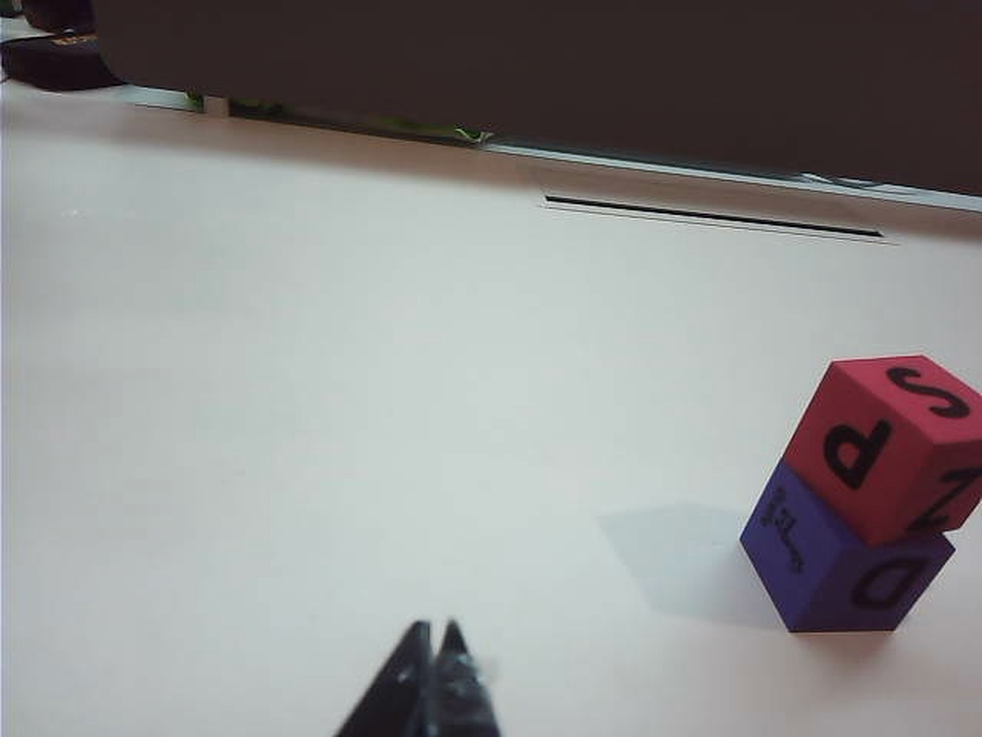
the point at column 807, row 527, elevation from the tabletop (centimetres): 4.3
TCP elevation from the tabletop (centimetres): 14.3
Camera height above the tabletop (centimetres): 22.8
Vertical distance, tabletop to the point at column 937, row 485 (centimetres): 8.4
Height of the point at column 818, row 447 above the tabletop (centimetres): 7.1
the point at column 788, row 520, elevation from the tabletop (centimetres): 3.7
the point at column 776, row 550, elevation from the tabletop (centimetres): 2.1
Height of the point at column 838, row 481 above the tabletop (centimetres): 6.6
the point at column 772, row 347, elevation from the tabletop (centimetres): 0.0
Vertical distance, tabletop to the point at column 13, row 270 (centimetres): 0.0
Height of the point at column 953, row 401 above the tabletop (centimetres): 10.4
